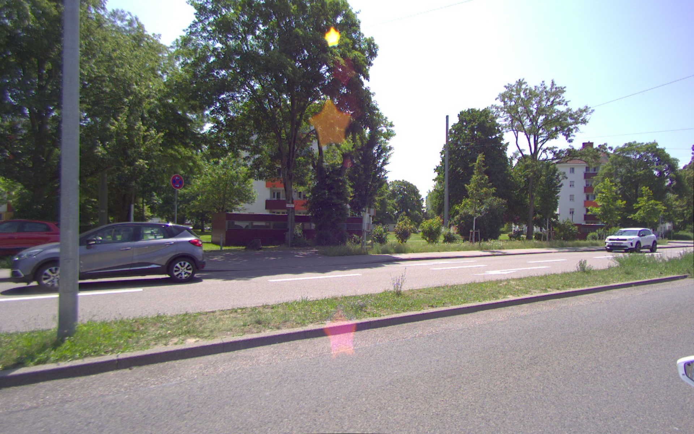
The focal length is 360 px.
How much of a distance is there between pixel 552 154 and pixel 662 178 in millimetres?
30802

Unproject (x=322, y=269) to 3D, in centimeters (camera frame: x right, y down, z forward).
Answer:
(-89, 158, 1171)

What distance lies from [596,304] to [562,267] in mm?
6422

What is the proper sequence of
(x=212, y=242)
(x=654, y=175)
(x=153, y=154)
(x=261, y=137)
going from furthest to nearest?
(x=654, y=175)
(x=261, y=137)
(x=153, y=154)
(x=212, y=242)

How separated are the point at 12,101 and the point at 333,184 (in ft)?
52.9

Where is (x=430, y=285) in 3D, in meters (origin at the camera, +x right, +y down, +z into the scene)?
(1.73, 1.36, 7.61)

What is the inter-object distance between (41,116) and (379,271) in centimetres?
1780

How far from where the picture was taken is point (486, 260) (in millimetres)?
15226

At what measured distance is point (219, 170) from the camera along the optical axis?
1204 inches

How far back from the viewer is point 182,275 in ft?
33.2

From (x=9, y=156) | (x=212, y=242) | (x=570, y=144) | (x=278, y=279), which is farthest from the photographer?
(x=570, y=144)

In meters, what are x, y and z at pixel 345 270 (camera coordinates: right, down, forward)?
(-0.15, 1.55, 11.32)

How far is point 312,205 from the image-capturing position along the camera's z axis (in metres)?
24.5

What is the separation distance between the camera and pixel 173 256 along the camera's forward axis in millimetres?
9232

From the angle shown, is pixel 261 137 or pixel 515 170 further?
pixel 515 170

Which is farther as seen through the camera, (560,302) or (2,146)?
(2,146)

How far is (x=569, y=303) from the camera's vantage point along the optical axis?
6.71 m

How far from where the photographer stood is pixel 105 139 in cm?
1555

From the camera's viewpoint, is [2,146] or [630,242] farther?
[630,242]

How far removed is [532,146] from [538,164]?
2.92m

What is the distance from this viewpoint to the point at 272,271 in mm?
11034

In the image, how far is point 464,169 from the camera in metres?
36.6

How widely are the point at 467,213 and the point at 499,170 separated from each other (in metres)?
8.94
